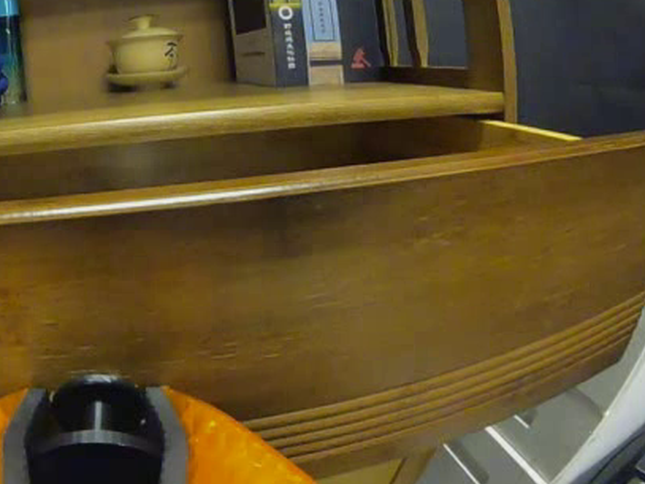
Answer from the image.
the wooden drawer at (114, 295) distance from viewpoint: 13.3 cm.
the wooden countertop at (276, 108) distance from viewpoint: 29.3 cm.
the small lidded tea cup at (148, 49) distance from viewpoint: 49.3 cm.
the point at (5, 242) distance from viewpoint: 11.6 cm.
